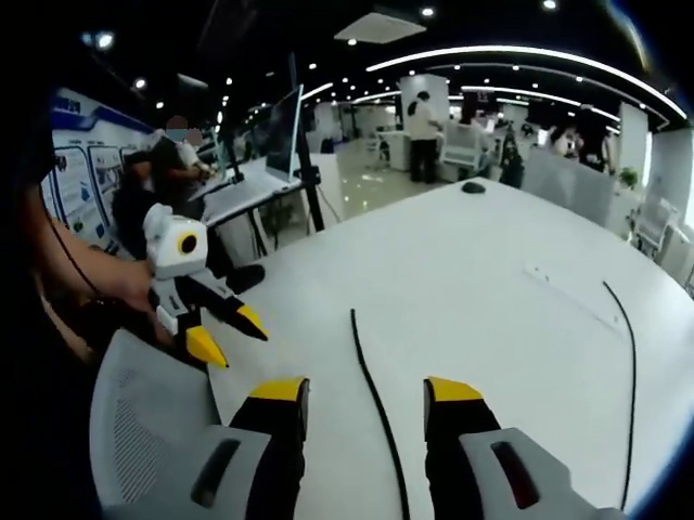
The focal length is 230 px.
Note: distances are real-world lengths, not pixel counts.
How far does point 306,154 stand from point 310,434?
0.672 metres

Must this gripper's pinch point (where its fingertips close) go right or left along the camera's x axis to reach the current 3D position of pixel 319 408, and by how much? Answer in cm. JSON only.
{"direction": "left", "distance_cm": 5.0}

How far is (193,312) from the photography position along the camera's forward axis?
7.46 inches

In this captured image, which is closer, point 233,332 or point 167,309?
point 167,309

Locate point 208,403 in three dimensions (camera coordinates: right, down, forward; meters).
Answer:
(-0.219, 0.197, 0.243)

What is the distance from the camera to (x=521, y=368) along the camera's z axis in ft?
0.768

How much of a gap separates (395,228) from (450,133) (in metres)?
2.618

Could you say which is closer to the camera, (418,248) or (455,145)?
(418,248)

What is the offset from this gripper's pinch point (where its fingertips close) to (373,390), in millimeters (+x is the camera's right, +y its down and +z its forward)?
(16, 86, 129)

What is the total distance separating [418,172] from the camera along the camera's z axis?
3.272 meters

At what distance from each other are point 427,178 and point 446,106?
2.854 meters

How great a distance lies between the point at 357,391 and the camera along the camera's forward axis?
0.256 m

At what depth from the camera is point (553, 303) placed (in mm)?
306

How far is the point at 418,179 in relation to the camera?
10.914ft

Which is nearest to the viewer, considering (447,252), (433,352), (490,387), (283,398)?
(283,398)

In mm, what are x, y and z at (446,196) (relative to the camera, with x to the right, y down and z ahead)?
(315, -261, 745)

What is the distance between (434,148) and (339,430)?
3.533 metres

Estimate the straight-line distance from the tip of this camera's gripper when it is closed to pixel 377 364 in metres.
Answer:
0.173

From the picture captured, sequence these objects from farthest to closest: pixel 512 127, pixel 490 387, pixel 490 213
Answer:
1. pixel 512 127
2. pixel 490 213
3. pixel 490 387

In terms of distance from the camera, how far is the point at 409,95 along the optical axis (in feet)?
14.092

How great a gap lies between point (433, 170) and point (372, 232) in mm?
3097

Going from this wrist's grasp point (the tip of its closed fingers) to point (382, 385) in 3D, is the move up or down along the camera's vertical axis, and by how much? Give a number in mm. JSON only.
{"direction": "down", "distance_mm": 81}

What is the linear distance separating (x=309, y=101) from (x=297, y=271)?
5.645m

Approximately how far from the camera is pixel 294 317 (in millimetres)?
368

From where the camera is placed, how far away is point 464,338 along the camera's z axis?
296 mm

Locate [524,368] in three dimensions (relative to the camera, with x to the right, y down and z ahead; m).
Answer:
(0.228, 0.135, 0.232)
